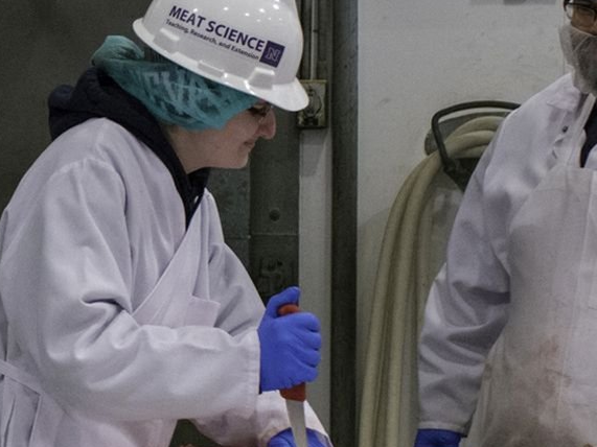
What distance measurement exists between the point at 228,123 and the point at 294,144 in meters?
1.53

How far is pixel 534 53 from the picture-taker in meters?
3.77

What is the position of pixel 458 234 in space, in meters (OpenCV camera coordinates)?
(0.34, 0.02, 2.89)

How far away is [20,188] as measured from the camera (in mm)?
2181

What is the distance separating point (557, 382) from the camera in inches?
101

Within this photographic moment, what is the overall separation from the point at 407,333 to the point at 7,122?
1292 mm

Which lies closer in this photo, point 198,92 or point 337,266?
point 198,92

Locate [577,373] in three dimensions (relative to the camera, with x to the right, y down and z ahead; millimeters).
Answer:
(525, 282, 2537)

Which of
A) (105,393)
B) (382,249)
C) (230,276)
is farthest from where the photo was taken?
(382,249)

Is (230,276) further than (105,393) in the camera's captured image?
Yes

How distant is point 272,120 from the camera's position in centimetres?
236

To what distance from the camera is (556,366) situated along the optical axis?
2.57 m

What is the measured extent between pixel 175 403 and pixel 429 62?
6.50 feet

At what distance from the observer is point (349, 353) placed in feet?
12.6

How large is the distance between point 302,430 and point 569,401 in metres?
0.58

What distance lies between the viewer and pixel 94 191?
6.81 feet

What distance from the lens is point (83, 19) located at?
377 centimetres

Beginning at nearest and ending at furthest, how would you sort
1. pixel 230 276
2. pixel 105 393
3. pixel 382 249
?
pixel 105 393 < pixel 230 276 < pixel 382 249

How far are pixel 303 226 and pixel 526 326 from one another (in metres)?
1.30

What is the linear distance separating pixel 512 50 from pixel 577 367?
57.0 inches

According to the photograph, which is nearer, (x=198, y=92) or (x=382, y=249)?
(x=198, y=92)

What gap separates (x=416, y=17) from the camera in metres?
3.78

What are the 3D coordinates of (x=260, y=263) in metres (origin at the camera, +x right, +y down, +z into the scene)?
(-0.11, 0.11, 3.82)
